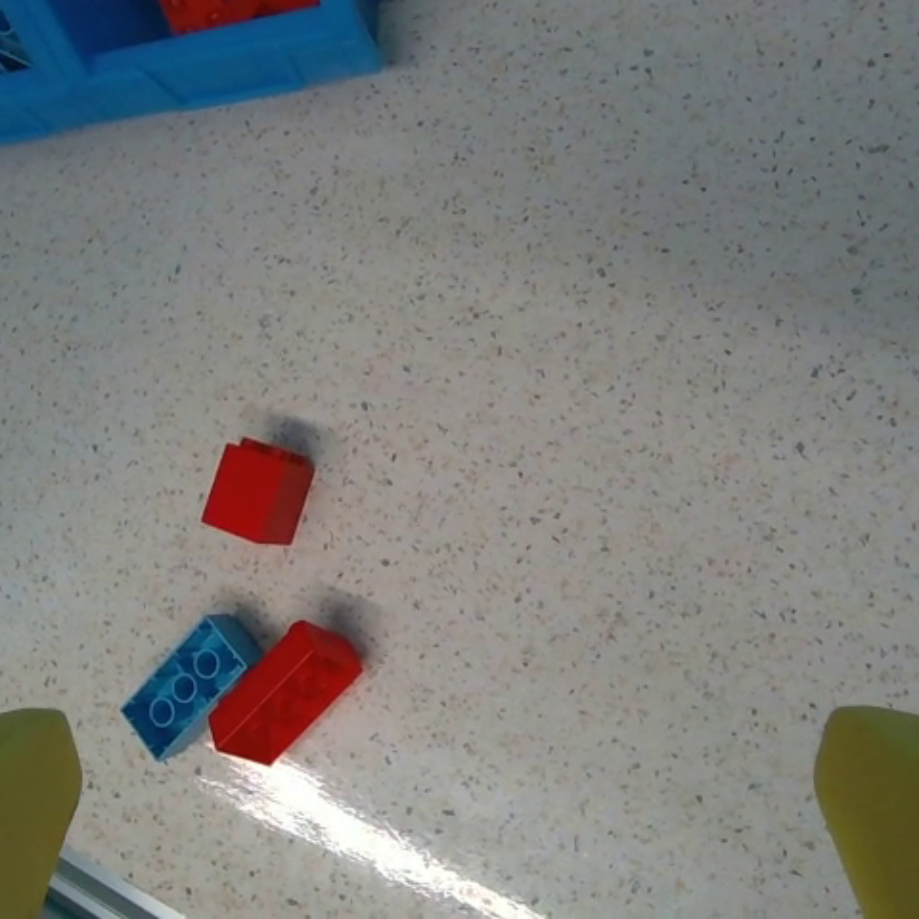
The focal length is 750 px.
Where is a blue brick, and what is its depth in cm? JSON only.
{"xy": [173, 703], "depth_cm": 34.2}
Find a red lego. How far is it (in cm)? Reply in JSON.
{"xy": [309, 669], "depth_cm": 31.7}
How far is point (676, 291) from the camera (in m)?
0.322
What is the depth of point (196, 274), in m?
0.396
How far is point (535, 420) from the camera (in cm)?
33.2
